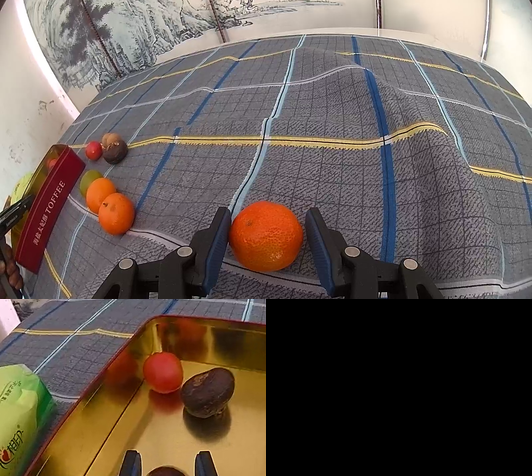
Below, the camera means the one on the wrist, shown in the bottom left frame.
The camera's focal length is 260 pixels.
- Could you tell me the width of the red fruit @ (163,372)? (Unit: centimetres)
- 3.2 cm.
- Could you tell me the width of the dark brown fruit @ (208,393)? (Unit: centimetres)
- 4.0 cm.
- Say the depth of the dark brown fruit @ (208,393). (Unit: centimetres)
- 17.8 cm.
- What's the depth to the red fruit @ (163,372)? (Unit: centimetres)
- 20.0 cm.
